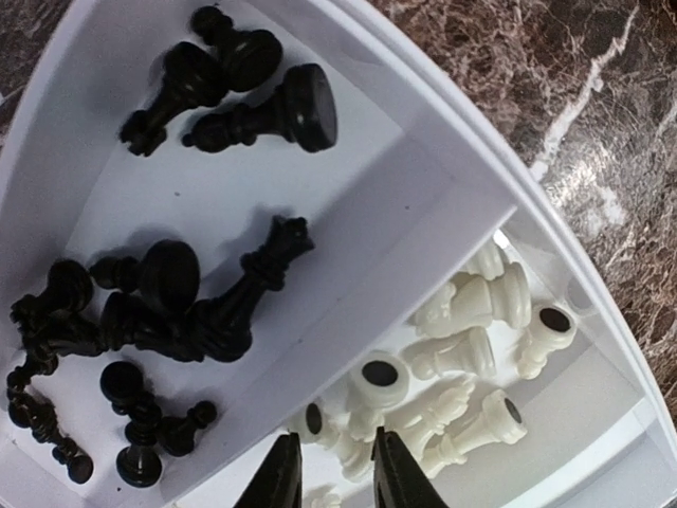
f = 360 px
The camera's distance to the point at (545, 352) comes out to 3.7 inches.
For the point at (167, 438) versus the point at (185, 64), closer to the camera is the point at (185, 64).
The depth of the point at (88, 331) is 4.0 inches.
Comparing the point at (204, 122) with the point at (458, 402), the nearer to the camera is the point at (204, 122).
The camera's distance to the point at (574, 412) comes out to 3.6 inches.
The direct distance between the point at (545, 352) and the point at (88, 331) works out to 5.7 inches.
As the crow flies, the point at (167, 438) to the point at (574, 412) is 5.3 inches.
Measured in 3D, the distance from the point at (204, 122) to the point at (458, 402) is 4.3 inches.
